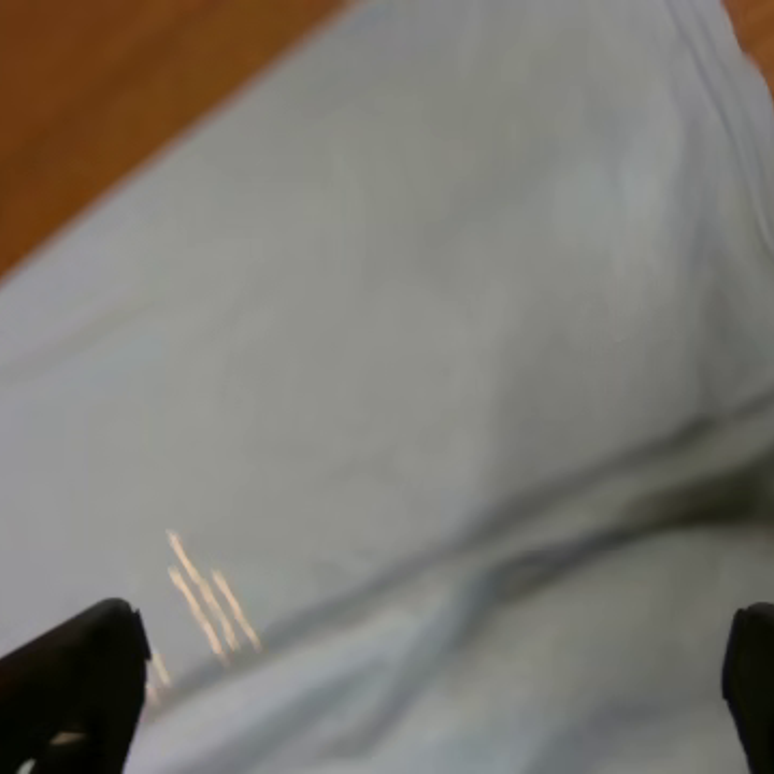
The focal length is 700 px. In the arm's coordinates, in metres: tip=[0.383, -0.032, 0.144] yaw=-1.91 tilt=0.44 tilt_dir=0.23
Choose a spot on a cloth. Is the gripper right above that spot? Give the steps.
Cloth: pixel (443, 364)
Going straight down, the gripper lands at: (545, 459)
Gap right in the picture ≈ -0.037 m
Gap up in the picture ≈ 0.033 m
Picture right, in the arm's axes = (cos(yaw), sin(yaw)) = (cos(-1.91), sin(-1.91)) = (-0.333, -0.943)
Picture up, in the arm's axes = (-sin(yaw), cos(yaw)) = (0.943, -0.333)
Move = gap right * picture right + gap up * picture up = -0.037 * (-0.333, -0.943) + 0.033 * (0.943, -0.333) = (0.043, 0.024) m
New position = tip + move = (0.383, -0.032) + (0.043, 0.024) = (0.426, -0.008) m
Distance to move = sqrt(0.043^2 + 0.024^2) = 0.049 m
Lined up (within 0.02 m)? 0.049 >= 0.02, so no
